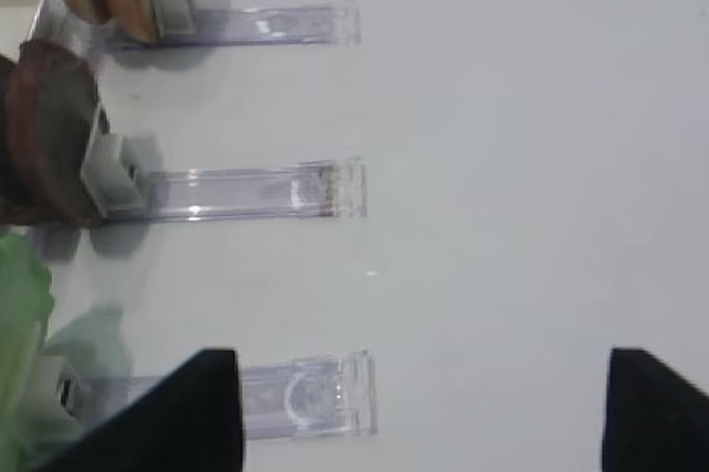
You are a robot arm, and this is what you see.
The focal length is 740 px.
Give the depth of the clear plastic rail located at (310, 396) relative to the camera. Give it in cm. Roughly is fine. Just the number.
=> 34
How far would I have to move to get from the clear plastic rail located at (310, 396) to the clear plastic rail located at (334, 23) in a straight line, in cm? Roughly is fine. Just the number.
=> 28
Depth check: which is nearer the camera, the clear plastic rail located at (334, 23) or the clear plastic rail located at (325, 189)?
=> clear plastic rail located at (325, 189)
